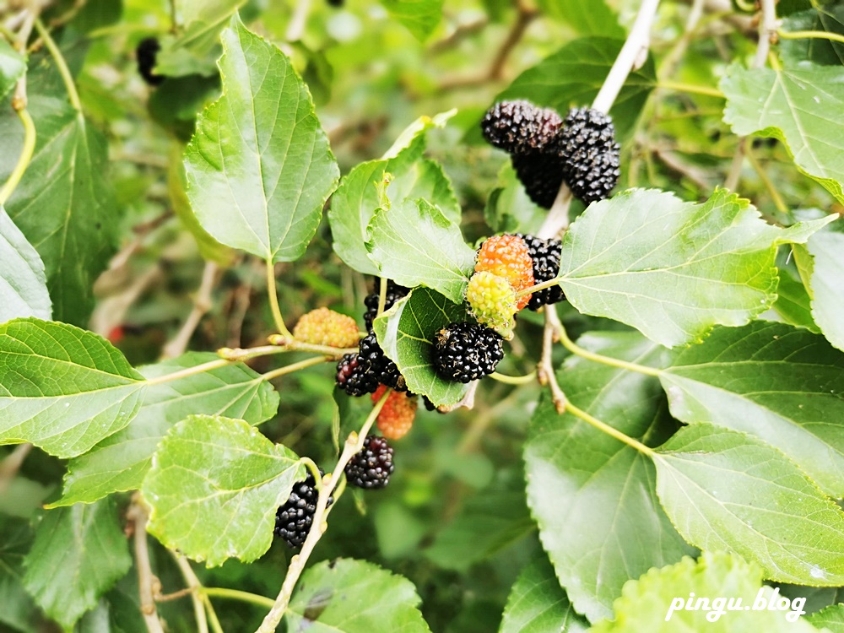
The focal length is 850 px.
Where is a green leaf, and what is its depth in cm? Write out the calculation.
Location: (600, 477)
Endpoints: (595, 619), (605, 332)
Span in pixels = √((605 - 595)² + (619 - 332)²) = 287 px
Physical span ≈ 7.2 cm
Depth = focal length · physical span / span in pixels = 850 · 7.2 / 287 = 21.3 cm
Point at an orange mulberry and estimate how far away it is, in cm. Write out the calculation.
Location: (507, 262)
Endpoints: (488, 239), (530, 297)
Span in pixels = √((530 - 488)² + (297 - 239)²) = 72 px
Physical span ≈ 1.5 cm
Depth = focal length · physical span / span in pixels = 850 · 1.5 / 72 = 17.7 cm
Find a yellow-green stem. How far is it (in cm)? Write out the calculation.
Location: (601, 356)
Endpoints: (557, 335), (658, 376)
Span in pixels = √((658 - 557)² + (376 - 335)²) = 109 px
Physical span ≈ 2.8 cm
Depth = focal length · physical span / span in pixels = 850 · 2.8 / 109 = 21.8 cm
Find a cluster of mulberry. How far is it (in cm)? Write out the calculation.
Location: (555, 149)
Endpoints: (483, 119), (618, 175)
Span in pixels = √((618 - 483)² + (175 - 119)²) = 146 px
Physical span ≈ 3.7 cm
Depth = focal length · physical span / span in pixels = 850 · 3.7 / 146 = 21.5 cm
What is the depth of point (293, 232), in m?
0.20
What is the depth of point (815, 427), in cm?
20.3
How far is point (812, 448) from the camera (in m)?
0.20
